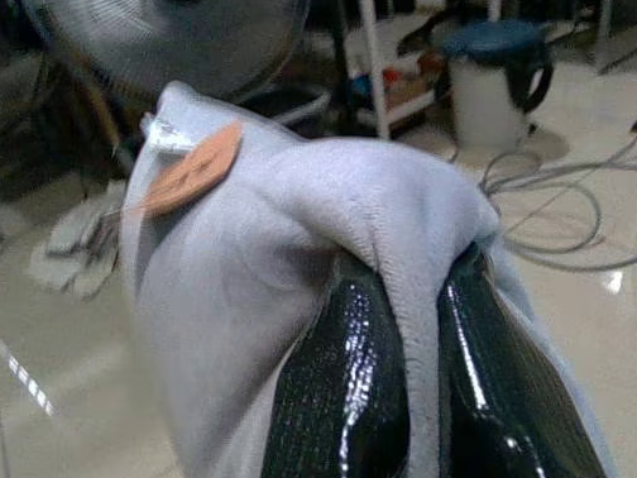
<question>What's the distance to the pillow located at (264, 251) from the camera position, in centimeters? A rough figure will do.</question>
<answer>11 cm</answer>
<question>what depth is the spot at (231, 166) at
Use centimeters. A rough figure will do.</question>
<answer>16 cm</answer>
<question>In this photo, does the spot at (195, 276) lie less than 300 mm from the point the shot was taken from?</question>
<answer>yes</answer>
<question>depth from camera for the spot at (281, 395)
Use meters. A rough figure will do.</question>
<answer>0.07 m</answer>
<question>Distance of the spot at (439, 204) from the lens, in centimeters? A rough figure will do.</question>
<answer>8 cm</answer>
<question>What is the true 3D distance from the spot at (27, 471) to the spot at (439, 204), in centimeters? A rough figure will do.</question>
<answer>96 cm</answer>
